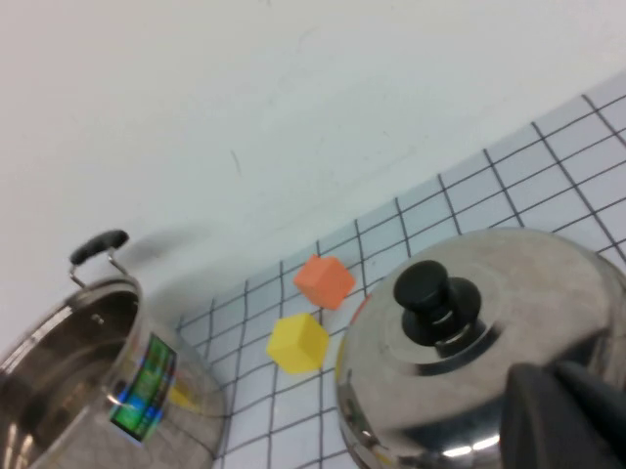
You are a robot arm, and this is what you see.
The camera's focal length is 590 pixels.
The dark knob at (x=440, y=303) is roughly 6.1 centimeters across.
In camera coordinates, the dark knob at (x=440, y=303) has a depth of 37.2 centimeters.
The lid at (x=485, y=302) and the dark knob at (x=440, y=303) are 3.1 centimeters apart.
